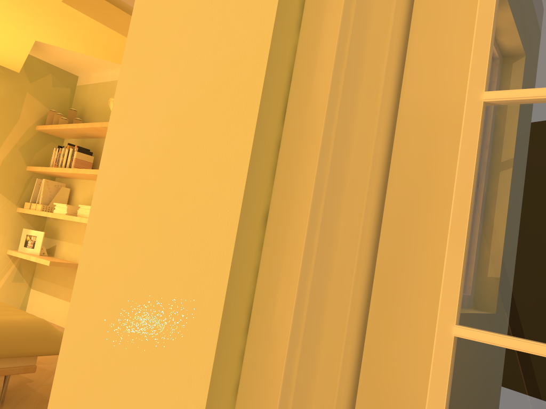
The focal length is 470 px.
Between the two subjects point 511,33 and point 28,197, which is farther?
point 28,197

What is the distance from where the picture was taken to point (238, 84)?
679 millimetres

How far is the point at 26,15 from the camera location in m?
2.98

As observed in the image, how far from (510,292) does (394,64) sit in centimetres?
37

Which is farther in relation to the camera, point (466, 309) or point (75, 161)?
point (75, 161)

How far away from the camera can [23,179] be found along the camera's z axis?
14.7ft

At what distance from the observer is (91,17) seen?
2862mm

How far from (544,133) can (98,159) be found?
4.22m

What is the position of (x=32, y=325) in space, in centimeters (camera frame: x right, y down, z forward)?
(-115, 58, 226)

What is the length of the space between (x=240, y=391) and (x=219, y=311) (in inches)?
4.8

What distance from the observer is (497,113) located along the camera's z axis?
2.18ft

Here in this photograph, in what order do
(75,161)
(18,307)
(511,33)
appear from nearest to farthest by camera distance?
1. (511,33)
2. (75,161)
3. (18,307)

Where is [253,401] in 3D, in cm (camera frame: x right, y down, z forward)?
(-3, 26, 63)

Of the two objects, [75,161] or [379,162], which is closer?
[379,162]

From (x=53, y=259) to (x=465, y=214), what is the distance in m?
4.17

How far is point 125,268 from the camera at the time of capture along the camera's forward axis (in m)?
0.75

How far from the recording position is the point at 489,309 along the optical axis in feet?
2.04

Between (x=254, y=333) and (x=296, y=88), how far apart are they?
0.36 meters

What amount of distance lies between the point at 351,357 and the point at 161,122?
467mm

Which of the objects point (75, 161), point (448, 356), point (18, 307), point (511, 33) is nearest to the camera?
point (448, 356)

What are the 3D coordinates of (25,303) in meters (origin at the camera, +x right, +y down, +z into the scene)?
(-2.39, 0.95, 4.56)

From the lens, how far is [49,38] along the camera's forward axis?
130 inches

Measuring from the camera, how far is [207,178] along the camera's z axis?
26.8 inches
